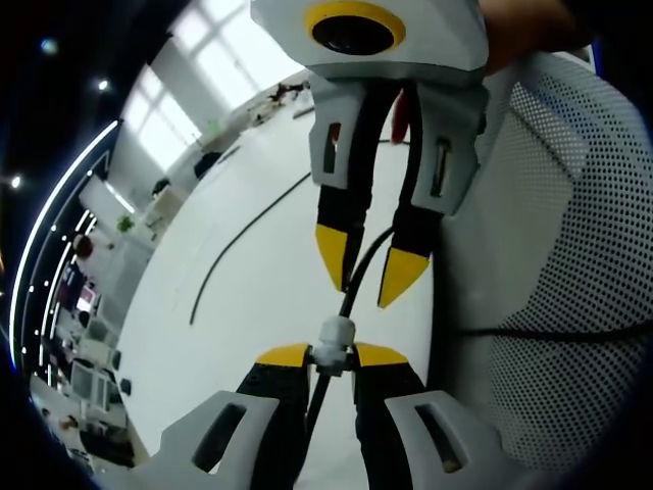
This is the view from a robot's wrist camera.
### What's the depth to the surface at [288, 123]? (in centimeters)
92.3 cm

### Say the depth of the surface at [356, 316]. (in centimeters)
24.2 cm

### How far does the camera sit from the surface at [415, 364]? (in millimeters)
181 mm

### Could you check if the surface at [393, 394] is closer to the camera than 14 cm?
yes

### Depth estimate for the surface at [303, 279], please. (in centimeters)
31.1 cm

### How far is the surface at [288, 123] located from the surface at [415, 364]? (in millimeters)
1079 mm

